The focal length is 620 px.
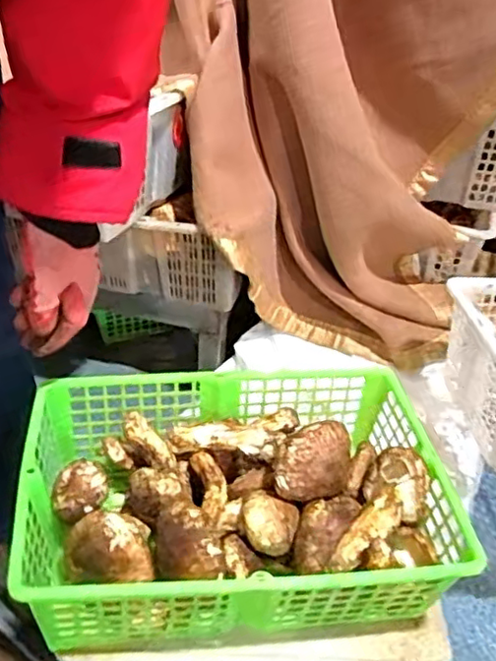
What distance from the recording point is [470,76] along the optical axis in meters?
0.895

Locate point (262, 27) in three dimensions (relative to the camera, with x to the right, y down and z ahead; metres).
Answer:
(0.019, -0.415, 0.826)

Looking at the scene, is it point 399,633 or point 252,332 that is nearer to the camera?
point 399,633

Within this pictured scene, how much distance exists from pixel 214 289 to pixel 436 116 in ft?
1.444

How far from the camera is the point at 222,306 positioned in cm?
94.6

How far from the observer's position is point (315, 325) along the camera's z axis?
3.443 feet

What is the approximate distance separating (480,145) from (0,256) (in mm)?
823

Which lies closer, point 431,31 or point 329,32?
point 329,32

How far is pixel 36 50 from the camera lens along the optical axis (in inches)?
15.04

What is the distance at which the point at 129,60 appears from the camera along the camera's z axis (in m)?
0.401

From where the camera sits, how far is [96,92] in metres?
0.401

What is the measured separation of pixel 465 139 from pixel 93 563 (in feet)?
2.791

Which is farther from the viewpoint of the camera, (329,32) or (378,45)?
(378,45)

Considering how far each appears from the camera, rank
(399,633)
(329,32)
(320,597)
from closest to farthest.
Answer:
1. (320,597)
2. (399,633)
3. (329,32)

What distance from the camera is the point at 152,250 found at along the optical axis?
906 mm

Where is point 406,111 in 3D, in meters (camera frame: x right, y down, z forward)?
(0.252, -0.348, 0.976)

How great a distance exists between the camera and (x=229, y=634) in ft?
1.653

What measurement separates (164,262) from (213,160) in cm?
16.7

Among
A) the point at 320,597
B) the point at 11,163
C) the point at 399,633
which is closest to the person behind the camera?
the point at 11,163

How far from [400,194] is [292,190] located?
15.8 centimetres

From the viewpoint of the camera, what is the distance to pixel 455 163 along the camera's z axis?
103.2 centimetres

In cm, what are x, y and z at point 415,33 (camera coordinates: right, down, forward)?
(24.9, -44.2, 91.1)

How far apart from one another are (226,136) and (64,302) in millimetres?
466
